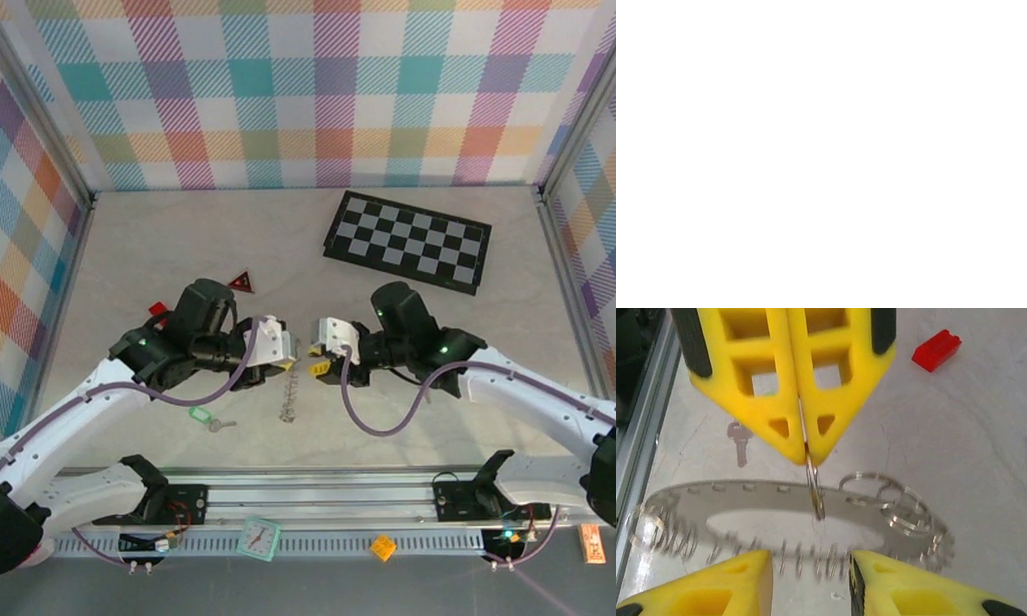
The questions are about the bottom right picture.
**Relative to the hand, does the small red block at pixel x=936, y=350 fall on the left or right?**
right

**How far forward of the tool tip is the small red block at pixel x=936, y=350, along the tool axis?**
about 36.7 cm

